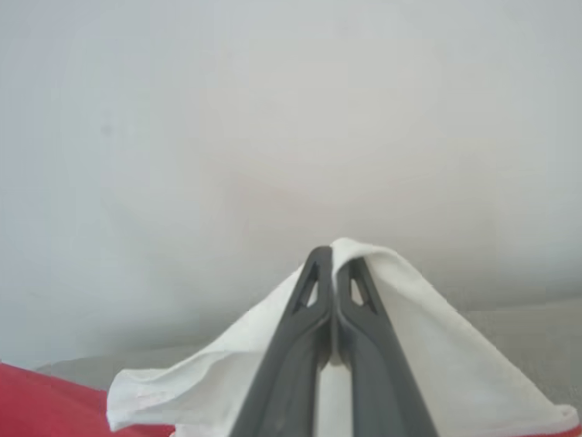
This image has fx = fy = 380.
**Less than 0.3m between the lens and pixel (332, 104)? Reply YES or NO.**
NO

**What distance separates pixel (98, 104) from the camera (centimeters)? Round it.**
Pixel (98, 104) sits about 43cm away.

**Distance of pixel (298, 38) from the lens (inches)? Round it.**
It's roughly 13in from the lens.

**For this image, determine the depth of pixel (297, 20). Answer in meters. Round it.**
That's 0.33m.

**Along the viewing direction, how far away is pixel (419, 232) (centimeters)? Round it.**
42cm from the camera.

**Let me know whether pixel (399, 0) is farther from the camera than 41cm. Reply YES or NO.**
NO

